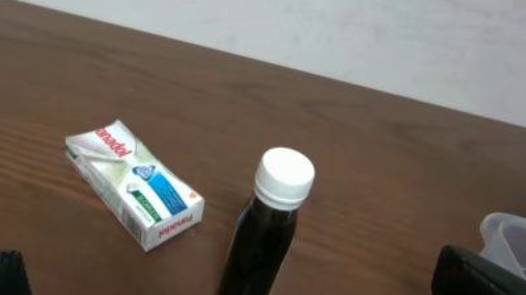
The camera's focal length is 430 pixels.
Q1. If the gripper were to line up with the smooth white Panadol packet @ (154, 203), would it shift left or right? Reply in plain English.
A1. To line up with the smooth white Panadol packet @ (154, 203), the gripper must shift left.

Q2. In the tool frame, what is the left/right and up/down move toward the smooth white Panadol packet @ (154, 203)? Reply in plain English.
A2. The alignment correction needed for the smooth white Panadol packet @ (154, 203) in the end effector's frame is 1.8 in to the left and 4.3 in down.

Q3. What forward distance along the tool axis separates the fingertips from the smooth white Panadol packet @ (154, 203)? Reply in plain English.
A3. The along-axis distance from the fingertips to the smooth white Panadol packet @ (154, 203) works out to 6.6 in.

